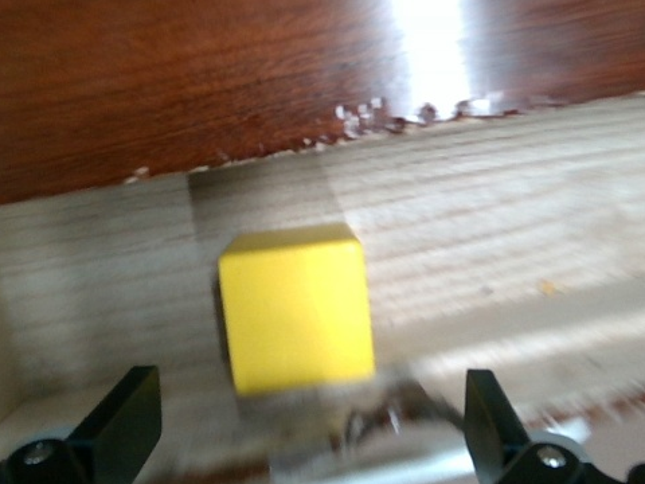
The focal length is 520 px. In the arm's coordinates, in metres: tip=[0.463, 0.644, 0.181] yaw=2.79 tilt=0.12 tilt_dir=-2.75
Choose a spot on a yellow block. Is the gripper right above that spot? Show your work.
Yellow block: at (293, 284)
Going straight down, the gripper lands at: (316, 362)
Gap right in the image ~ -0.007 m
Gap up in the image ~ 0.028 m
Image right, in the arm's axes = (cos(yaw), sin(yaw)) = (cos(2.79), sin(2.79)) = (-0.939, 0.344)
Image up, in the arm's axes = (-sin(yaw), cos(yaw)) = (-0.344, -0.939)
Move = gap right * image right + gap up * image up = -0.007 * (-0.939, 0.344) + 0.028 * (-0.344, -0.939) = (-0.003, -0.029) m
Target = tip + move = (0.463, 0.644) + (-0.003, -0.029) = (0.460, 0.615) m
Length of the move = sqrt((-0.003)**2 + (-0.029)**2) = 0.029 m
Lined up (within 0.02 m)? 0.029 >= 0.02, so no
